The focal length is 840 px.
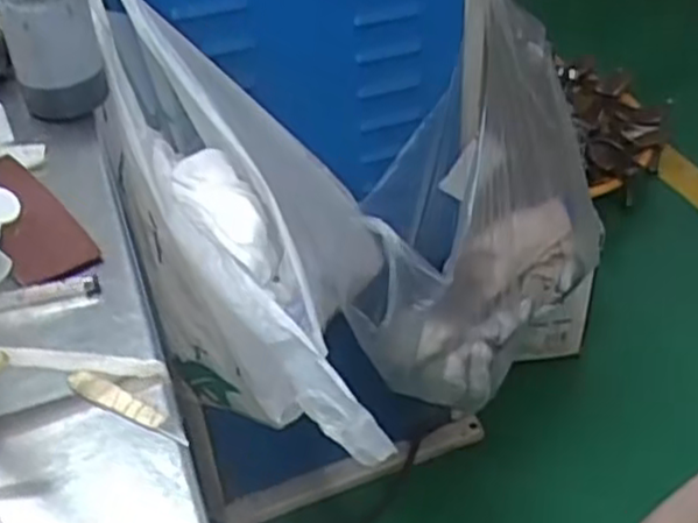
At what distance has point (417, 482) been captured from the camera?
130.7 centimetres

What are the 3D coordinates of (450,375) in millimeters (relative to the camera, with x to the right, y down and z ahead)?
(122, 137, 1005)

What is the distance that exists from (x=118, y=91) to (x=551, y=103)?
19.85 inches

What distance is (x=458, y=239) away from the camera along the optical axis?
103.1 centimetres

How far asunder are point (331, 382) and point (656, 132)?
1.415m

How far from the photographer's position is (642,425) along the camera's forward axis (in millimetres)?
1623

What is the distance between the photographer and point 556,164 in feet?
3.402

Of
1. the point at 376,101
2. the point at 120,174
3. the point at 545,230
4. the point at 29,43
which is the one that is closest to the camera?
the point at 29,43

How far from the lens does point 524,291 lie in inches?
41.21

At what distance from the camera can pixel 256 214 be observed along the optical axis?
2.361 feet

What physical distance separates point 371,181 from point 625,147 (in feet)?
3.196

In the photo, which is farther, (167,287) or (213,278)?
(167,287)

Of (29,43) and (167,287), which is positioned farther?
(167,287)

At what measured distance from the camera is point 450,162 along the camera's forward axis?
98.8 cm

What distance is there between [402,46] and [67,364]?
0.562 m

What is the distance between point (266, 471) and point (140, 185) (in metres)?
0.653

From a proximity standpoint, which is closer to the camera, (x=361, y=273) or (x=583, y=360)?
(x=361, y=273)

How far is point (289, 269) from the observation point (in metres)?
0.687

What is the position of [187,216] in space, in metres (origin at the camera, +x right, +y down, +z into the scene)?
(-0.132, -0.037, 0.685)

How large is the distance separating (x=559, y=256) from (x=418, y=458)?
16.82 inches

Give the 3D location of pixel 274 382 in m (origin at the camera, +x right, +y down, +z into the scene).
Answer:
(-0.059, 0.097, 0.677)

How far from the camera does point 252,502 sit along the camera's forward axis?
4.055 feet

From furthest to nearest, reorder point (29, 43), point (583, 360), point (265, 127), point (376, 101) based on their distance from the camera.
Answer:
point (583, 360), point (376, 101), point (265, 127), point (29, 43)
